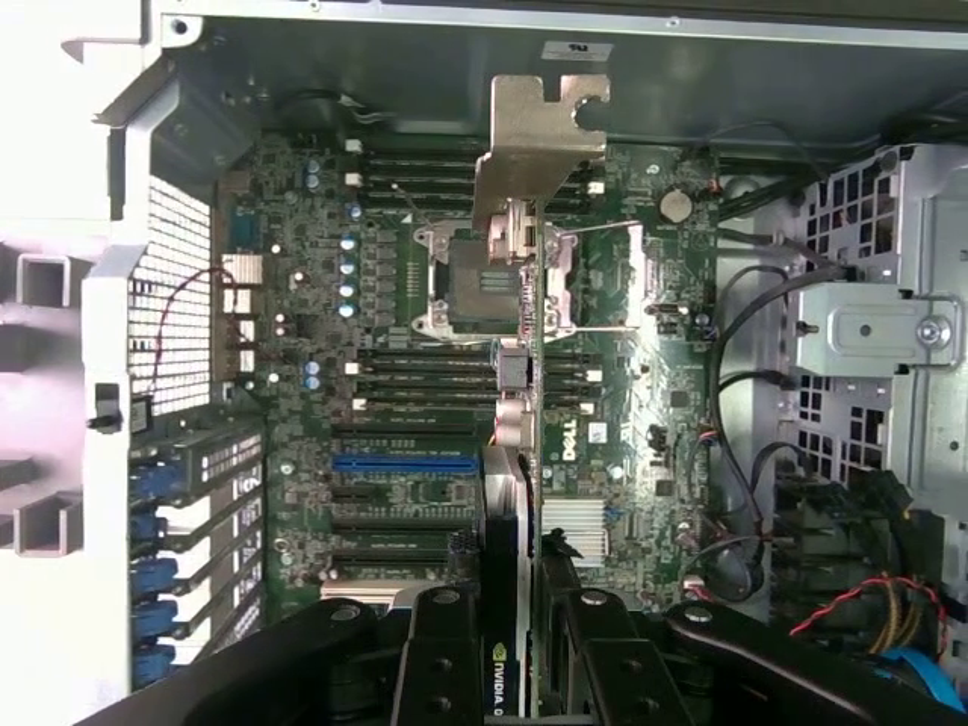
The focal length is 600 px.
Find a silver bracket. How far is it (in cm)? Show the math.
Location: (858, 331)
Edge pixels: (878, 376), (881, 284)
Span in pixels = sqrt((881 - 878)^2 + (376 - 284)^2) = 92 px
Real span: about 4.8 cm
Depth = focal length * real span / span in pixels = 600 * 4.8 / 92 = 31.3 cm
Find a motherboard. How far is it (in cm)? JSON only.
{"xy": [374, 325], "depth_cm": 37.5}
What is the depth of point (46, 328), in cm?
38.3
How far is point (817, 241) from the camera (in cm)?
38.1
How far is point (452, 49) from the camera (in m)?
0.25
